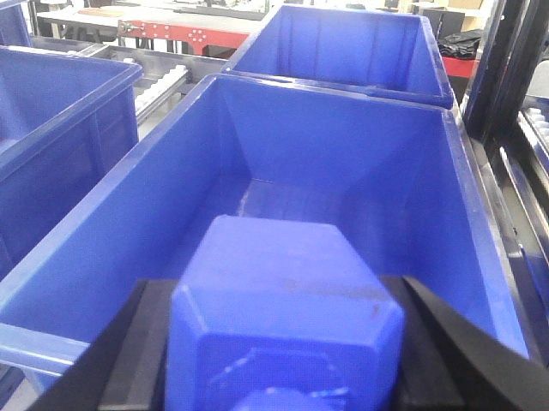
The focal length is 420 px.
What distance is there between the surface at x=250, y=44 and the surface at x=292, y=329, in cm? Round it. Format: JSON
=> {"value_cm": 77}
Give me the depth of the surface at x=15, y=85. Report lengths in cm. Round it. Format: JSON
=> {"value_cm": 72}
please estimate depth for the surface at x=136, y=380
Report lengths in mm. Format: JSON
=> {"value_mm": 71}
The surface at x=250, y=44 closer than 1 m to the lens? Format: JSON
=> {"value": true}
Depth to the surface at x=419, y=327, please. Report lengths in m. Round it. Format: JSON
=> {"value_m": 0.09}
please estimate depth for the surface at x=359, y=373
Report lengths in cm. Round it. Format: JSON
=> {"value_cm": 7}
